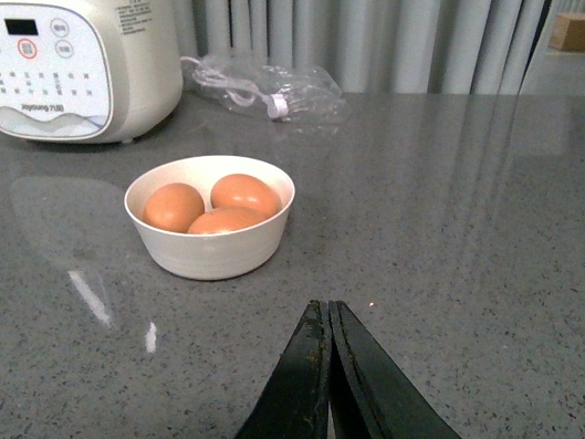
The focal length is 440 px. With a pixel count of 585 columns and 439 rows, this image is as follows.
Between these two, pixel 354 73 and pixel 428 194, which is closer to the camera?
pixel 428 194

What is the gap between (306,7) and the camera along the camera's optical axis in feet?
2.117

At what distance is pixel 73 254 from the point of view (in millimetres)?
321

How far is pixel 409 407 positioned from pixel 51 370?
0.228 m

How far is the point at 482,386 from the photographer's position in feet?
0.758

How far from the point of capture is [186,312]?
10.75 inches

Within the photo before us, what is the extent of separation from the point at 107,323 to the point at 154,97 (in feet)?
0.986

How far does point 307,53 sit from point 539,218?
0.441m

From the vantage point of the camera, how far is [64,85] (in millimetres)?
425

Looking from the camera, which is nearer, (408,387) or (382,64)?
(408,387)

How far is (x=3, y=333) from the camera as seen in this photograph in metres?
0.253

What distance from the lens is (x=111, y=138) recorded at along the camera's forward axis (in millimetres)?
477

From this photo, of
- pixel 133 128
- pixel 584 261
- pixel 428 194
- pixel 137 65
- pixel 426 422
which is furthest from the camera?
pixel 133 128

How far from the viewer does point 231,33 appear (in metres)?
0.674

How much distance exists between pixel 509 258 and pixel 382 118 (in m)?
0.323

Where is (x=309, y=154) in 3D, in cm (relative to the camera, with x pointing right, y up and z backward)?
(1.8, 7.3, -49.4)

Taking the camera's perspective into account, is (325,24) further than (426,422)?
Yes

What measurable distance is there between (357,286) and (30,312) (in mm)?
209

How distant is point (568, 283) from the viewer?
0.305m

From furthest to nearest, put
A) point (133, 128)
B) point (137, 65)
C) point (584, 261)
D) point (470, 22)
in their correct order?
point (470, 22), point (133, 128), point (137, 65), point (584, 261)

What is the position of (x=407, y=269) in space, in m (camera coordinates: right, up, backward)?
(0.081, -0.035, -0.315)

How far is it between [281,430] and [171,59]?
1.738ft

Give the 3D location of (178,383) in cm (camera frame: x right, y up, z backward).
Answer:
(-6.0, -8.5, -22.8)
